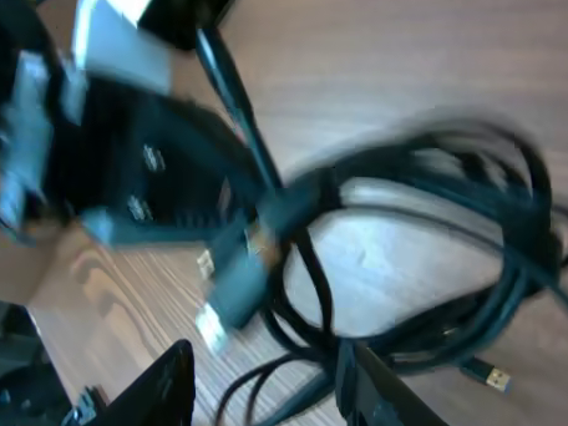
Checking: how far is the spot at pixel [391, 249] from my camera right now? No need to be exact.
approx. 16 inches
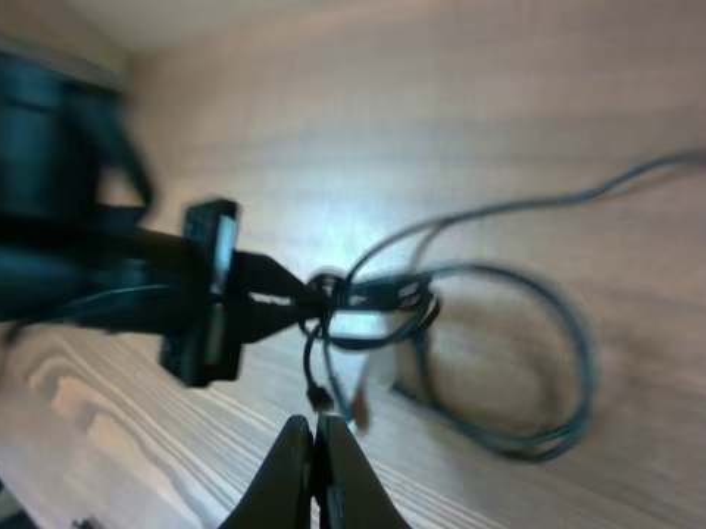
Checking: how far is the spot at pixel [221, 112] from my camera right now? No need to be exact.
approx. 27 inches
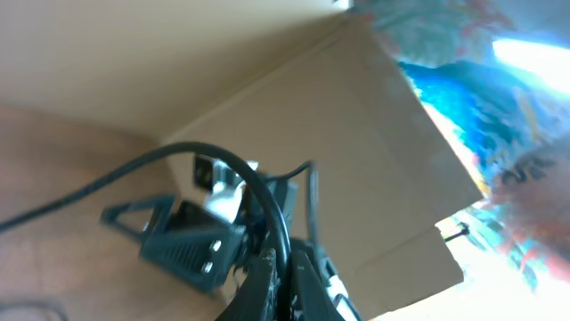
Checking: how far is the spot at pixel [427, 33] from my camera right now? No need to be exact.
approx. 90 inches
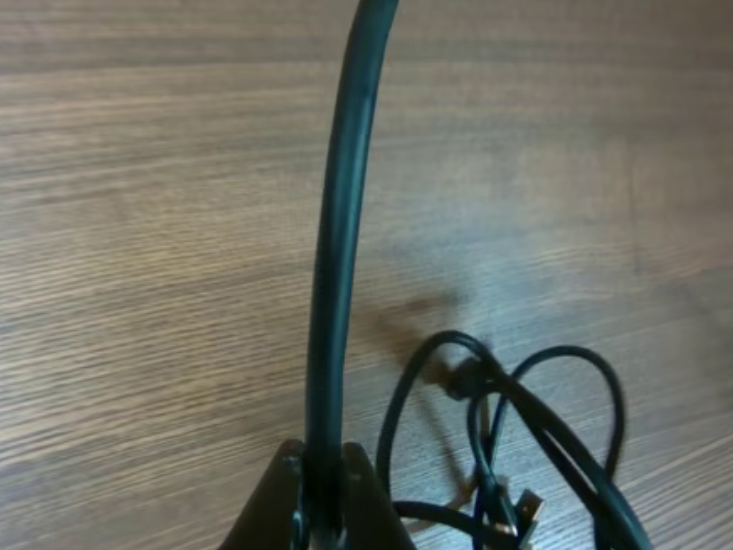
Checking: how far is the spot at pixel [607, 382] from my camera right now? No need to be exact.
approx. 14 inches
